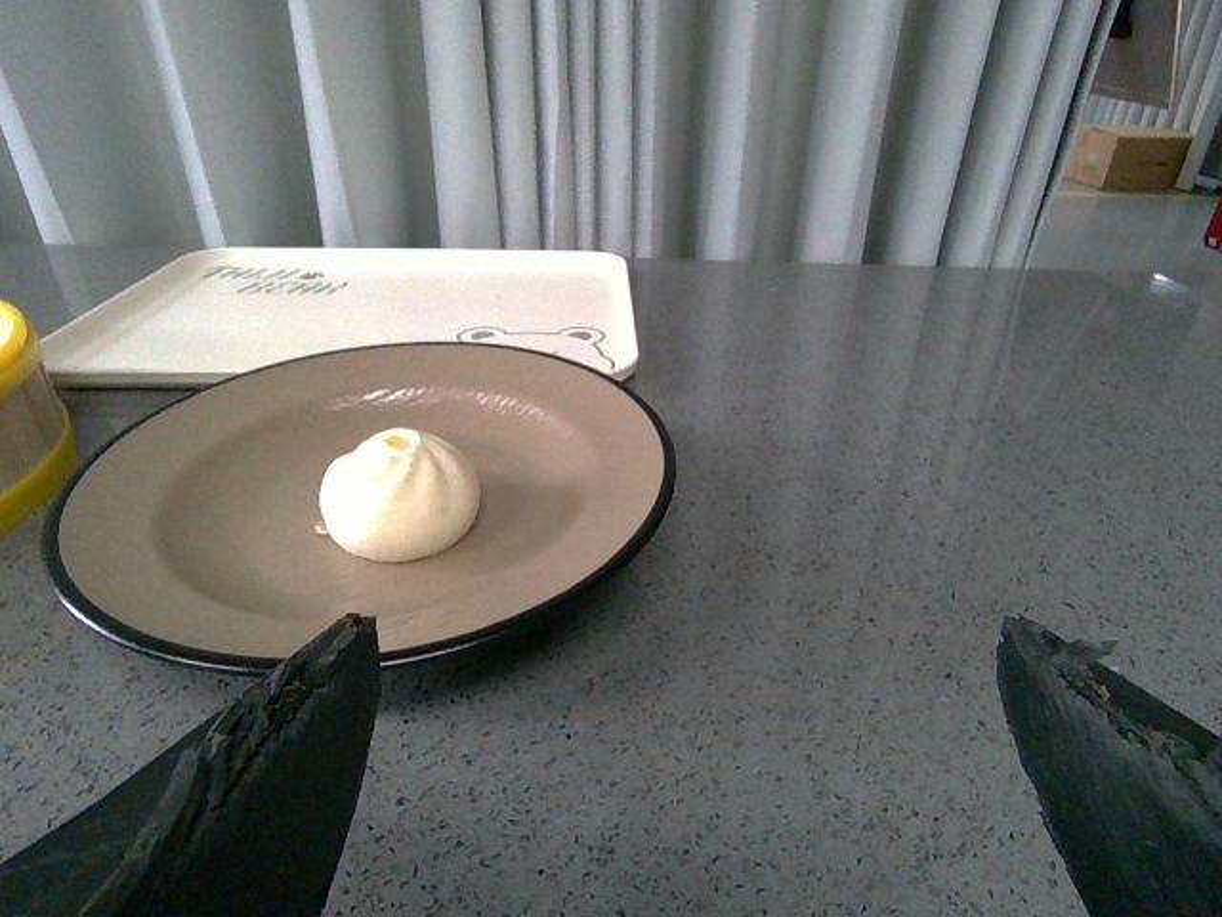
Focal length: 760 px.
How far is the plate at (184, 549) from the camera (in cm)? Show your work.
True span ≈ 21.2 cm
Edges: (46, 522), (670, 489)
Span in pixels = √((670 - 46)² + (522 - 489)²) = 625 px
Depth = focal length · true span / span in pixels = 760 · 21.2 / 625 = 25.8 cm
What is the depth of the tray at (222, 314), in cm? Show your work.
True span ≈ 39.0 cm
Edges: (74, 320), (630, 310)
Span in pixels = √((630 - 74)² + (320 - 310)²) = 556 px
Depth = focal length · true span / span in pixels = 760 · 39.0 / 556 = 53.3 cm
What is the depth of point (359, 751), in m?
0.09
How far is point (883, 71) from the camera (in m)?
0.63
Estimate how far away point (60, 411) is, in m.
0.38
